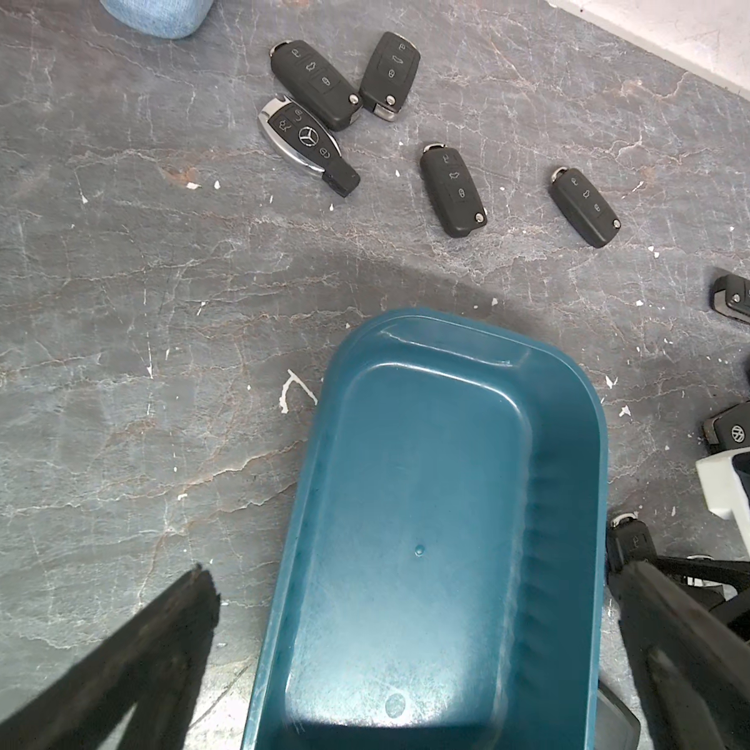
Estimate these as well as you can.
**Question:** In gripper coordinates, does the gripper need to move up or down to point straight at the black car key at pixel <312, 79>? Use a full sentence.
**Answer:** To aim directly at the black car key at pixel <312, 79>, the end effector must shift, in its own frame, up.

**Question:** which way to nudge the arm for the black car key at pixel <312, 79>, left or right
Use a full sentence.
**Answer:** Measured against the claw, the black car key at pixel <312, 79> lies left.

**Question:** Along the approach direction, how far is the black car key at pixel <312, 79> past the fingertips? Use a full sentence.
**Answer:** Moving straight along its axis, the tool tip reaches the level of the black car key at pixel <312, 79> after 27.5cm.

